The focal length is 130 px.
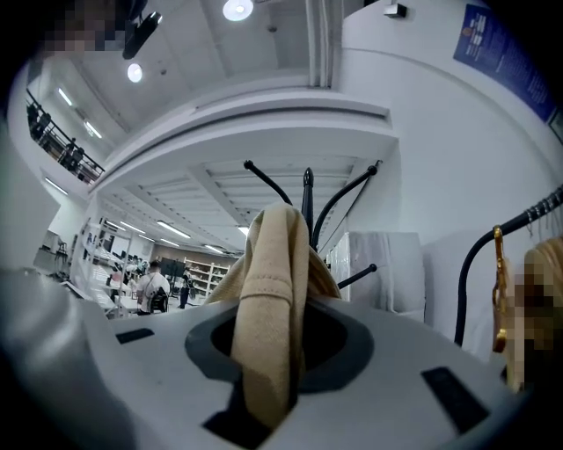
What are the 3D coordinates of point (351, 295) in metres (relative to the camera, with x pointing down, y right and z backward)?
(0.257, 0.261, -0.429)

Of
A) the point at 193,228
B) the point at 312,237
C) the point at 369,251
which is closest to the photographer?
the point at 312,237

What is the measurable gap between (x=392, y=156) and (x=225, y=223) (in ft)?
11.169

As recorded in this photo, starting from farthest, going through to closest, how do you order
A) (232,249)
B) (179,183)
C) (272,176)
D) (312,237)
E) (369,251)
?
(232,249) → (179,183) → (272,176) → (369,251) → (312,237)

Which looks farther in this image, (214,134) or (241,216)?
(241,216)

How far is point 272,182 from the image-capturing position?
0.292 metres

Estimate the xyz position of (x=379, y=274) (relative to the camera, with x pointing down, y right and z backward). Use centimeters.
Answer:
(18.8, 38.5, -43.5)

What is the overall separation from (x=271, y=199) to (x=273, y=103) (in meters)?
1.387

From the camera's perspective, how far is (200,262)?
19.993 feet

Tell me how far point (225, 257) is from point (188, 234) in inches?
103.71

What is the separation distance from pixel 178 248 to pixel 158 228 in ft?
8.372

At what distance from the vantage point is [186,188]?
198.7cm

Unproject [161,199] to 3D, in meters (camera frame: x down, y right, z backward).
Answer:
(-0.621, -2.779, -2.449)

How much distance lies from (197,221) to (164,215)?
35.07 inches

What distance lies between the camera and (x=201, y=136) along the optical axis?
908 mm

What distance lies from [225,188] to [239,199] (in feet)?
1.005

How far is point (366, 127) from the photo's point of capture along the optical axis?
70.1cm

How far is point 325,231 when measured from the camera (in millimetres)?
3018

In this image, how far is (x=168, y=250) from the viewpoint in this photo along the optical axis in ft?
19.697

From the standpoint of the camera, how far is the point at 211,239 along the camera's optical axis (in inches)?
185.49

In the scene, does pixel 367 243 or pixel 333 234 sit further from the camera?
pixel 333 234

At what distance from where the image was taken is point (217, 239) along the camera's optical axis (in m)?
4.917

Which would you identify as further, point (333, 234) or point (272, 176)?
point (333, 234)
